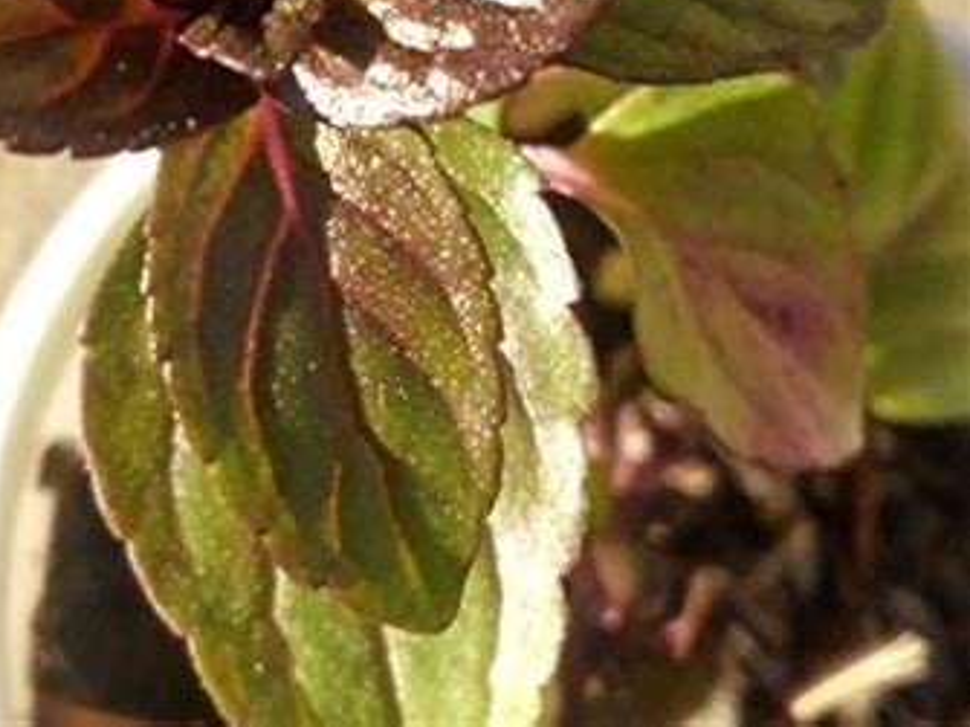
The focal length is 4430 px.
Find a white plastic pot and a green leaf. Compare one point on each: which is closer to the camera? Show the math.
White plastic pot: pixel (10, 456), depth ~ 46.6 cm
Green leaf: pixel (305, 627), depth ~ 37.1 cm
Comparison: 37.1 < 46.6
Closer: green leaf
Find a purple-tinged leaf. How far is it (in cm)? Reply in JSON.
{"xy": [331, 351], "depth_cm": 35.3}
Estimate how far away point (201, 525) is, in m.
0.36
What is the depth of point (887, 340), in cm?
46.2
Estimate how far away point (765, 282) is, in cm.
40.8
